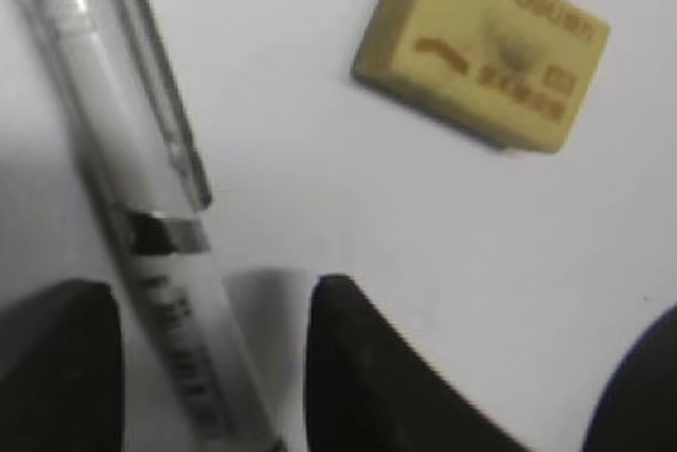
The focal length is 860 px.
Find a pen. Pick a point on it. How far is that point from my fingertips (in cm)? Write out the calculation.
Where the fingertips would meet: at (217, 351), depth ≈ 12.1 cm
Pen: at (120, 116), depth ≈ 11.4 cm
Forward = object depth - fingertip depth = 11.4 - 12.1 = -0.7 cm
Right of the fingertips ≈ -1.3 cm
Down from the fingertips ≈ -3.2 cm
Total distance = sqrt(forward^2 + right^2 + down^2) = sqrt((-0.7)^2 + (-1.3)^2 + (-3.2)^2) = 3.5 cm
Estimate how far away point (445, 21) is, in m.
0.11
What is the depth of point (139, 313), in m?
0.12
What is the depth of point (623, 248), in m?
0.14
